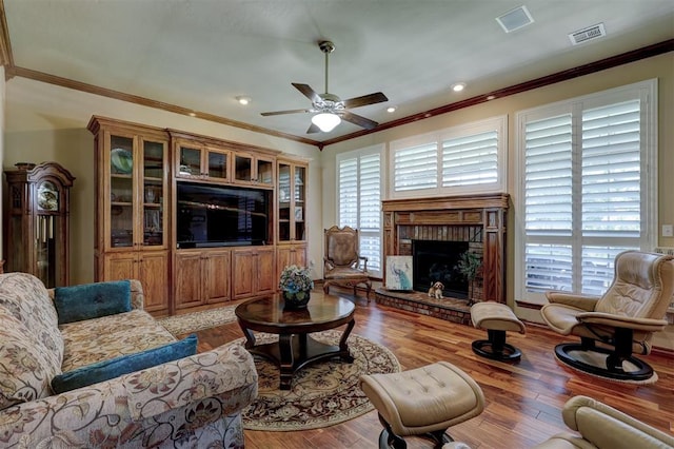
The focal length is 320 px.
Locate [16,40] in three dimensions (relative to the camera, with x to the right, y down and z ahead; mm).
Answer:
(-3007, -1723, 2982)

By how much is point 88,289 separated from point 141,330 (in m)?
0.84

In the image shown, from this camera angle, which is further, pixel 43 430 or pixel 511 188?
pixel 511 188

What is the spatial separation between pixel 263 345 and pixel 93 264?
2.68m

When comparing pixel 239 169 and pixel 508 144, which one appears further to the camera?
pixel 239 169

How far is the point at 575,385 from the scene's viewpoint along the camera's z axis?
8.21 ft

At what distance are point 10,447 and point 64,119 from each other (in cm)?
427

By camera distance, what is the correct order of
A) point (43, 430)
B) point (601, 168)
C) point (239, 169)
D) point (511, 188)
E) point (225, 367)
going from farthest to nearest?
point (239, 169)
point (511, 188)
point (601, 168)
point (225, 367)
point (43, 430)

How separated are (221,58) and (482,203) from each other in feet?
11.5

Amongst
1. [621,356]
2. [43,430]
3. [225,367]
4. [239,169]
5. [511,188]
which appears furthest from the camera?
[239,169]

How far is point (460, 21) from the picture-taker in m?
2.68

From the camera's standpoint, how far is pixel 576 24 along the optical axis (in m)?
2.73

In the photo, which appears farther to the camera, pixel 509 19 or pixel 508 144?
pixel 508 144

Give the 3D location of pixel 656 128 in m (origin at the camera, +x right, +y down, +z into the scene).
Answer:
(3.11, -0.94, 3.09)

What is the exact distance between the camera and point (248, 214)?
5176 mm

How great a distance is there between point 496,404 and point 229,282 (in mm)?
3775

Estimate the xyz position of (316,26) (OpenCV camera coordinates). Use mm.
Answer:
(-178, -1709, 2752)

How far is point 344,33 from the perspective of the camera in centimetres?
285

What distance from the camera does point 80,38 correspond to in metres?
2.96

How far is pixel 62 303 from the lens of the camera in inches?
102

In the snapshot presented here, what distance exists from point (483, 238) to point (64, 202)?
5.09m

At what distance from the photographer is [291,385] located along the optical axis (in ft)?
8.01

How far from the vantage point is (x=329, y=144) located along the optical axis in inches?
260
